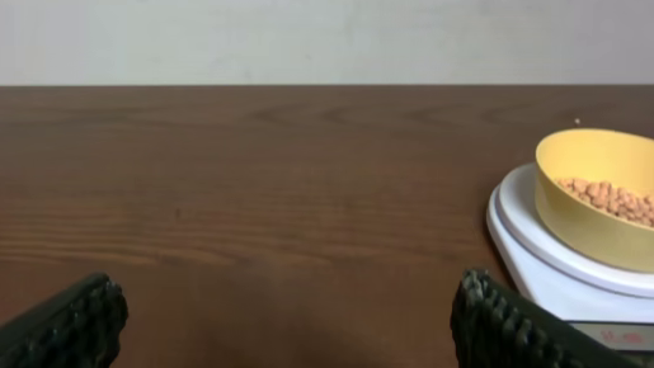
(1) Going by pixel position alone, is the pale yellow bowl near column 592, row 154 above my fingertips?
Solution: Yes.
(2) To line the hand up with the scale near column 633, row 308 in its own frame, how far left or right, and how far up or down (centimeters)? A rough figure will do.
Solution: In the tool frame, pointing the fingers straight at the scale near column 633, row 308 calls for a shift of 21 cm to the right and 13 cm down.
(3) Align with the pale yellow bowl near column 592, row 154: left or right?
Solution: I'm going with right.
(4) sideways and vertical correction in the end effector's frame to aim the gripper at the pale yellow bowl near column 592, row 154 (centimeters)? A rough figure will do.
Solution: Move 24 cm to the right and 7 cm down.
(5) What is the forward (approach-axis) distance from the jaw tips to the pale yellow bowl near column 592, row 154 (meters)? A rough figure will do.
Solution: Roughly 0.22 m.
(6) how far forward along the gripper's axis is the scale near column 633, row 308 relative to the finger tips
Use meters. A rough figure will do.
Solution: Still 0.12 m.
